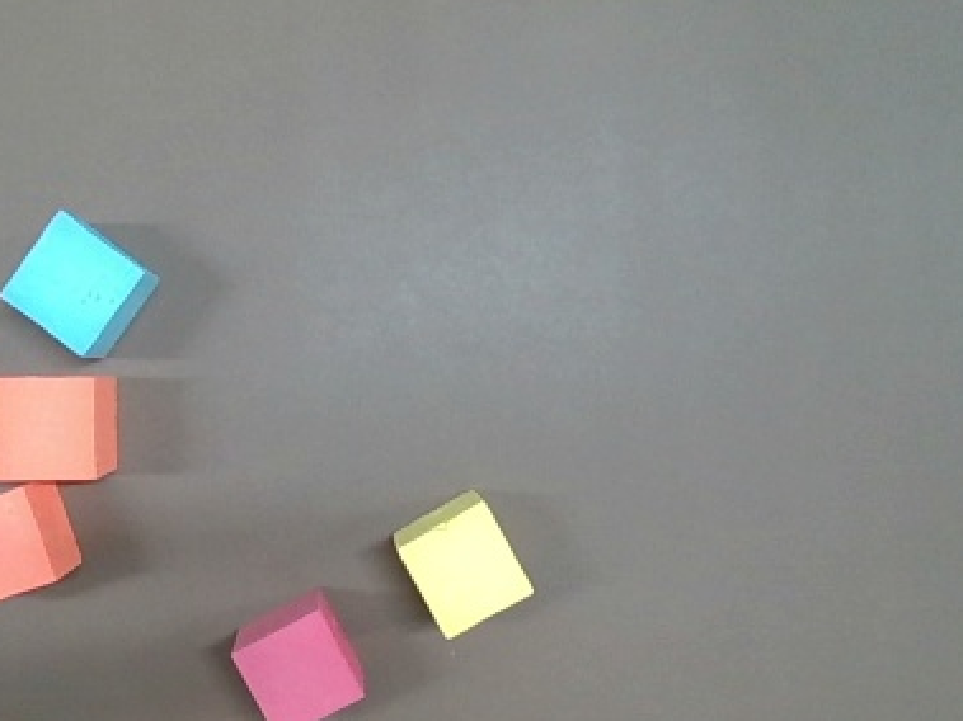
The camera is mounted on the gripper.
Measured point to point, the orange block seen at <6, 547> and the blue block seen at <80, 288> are 6 inches apart.
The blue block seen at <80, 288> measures 3 inches across.
